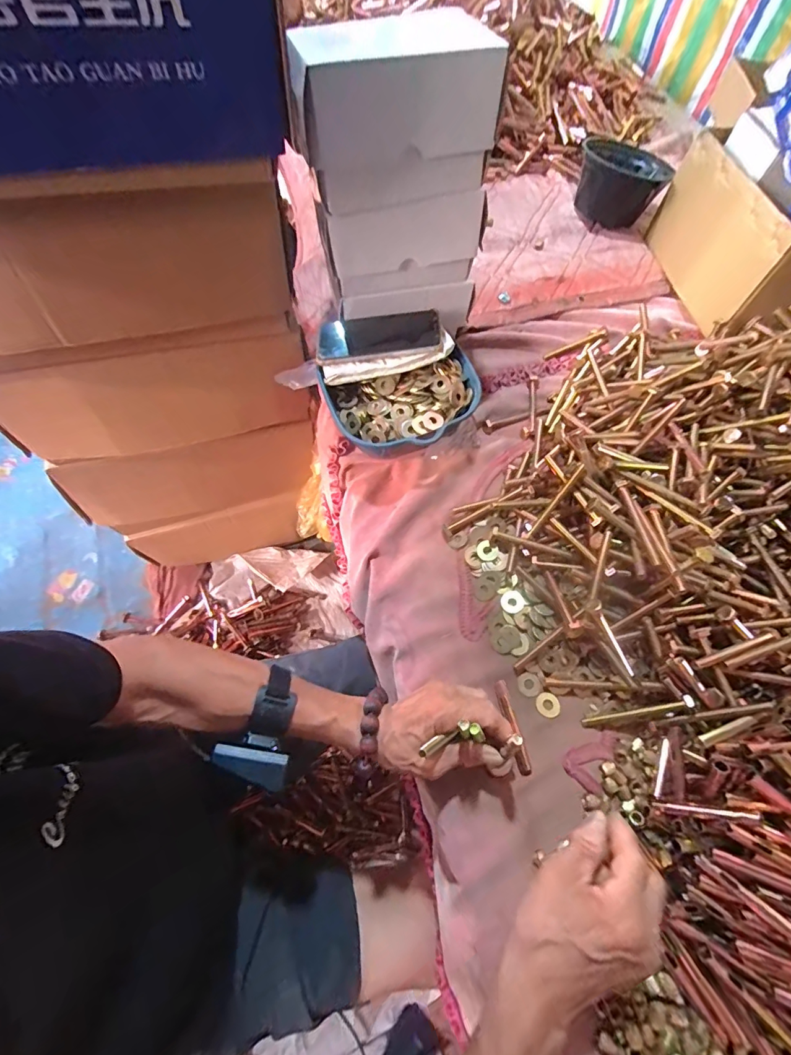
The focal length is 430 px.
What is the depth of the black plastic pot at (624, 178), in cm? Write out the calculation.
Endpoints: (579, 179), (672, 179)
Physical span ≈ 17.1 cm
Span in the image = 672 - 579 = 93 px
Distance from the camera = focal length * physical span / span in the image = 430 * 17.1 / 93 = 79.1 cm
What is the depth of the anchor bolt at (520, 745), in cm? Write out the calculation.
Endpoints: (498, 681), (527, 776)
Physical span ≈ 10.1 cm
Span in the image = sqrt((527 - 498)^2 + (776 - 681)^2) = 99 px
Distance from the camera = focal length * physical span / span in the image = 430 * 10.1 / 99 = 43.9 cm
